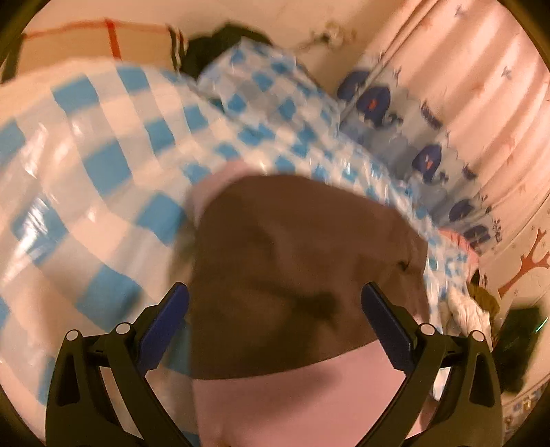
Question: Pixel (113, 137) vs pixel (432, 293), which is nearer the lens?
Answer: Pixel (113, 137).

Question: Need the farther of pixel (190, 135) and pixel (163, 106) from the camera.
Answer: Pixel (190, 135).

Question: Compute the depth of pixel (103, 120) in camera coordinates. No need to be exact.
Answer: 0.17m.

Question: the depth at pixel (321, 120)? No need to be exact.
Answer: 0.58m.

Question: Guess how far pixel (95, 229) is from the lens. No need to be exact.
Answer: 0.17m.

Question: Between pixel (321, 120) and pixel (95, 229), how far is it? No need to be exact.
Answer: 0.62m.

